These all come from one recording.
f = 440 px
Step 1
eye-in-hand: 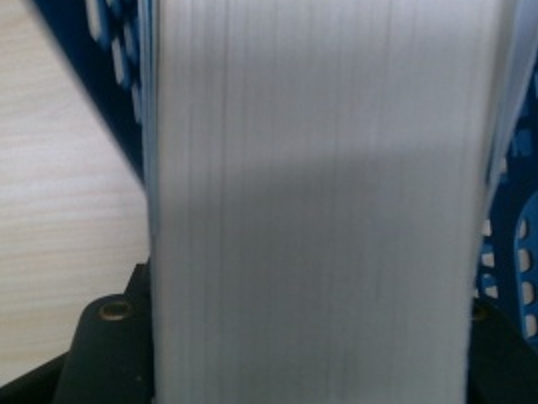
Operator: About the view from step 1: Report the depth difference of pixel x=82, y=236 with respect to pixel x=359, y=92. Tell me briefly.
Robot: Around 9 inches deeper.
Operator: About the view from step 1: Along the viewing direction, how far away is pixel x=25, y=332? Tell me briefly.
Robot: 11 inches or so.
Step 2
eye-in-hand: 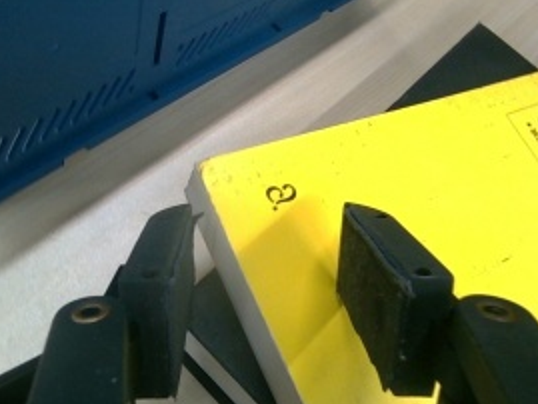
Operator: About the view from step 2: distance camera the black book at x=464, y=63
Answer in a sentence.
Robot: The depth is 8 inches.
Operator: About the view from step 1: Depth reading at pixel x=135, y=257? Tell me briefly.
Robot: Roughly 11 inches.
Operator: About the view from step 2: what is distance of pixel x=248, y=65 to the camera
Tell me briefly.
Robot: About 8 inches from the camera.
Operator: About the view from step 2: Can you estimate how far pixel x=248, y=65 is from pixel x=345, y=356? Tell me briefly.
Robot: Just about 6 inches.
